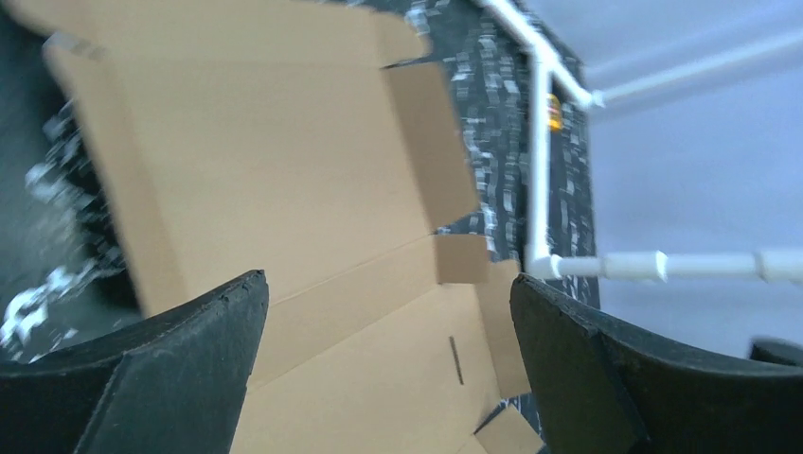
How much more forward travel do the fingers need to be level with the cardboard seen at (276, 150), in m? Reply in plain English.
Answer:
The along-axis distance from the fingertips to the cardboard seen at (276, 150) works out to 0.177 m.
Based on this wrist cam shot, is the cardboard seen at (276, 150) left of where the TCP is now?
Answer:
Yes
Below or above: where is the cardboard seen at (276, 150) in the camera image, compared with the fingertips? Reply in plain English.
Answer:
In the camera image, the cardboard seen at (276, 150) is above the fingertips.
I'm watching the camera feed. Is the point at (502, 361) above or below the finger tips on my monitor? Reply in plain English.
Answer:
The point at (502, 361) appears below the finger tips in the image.
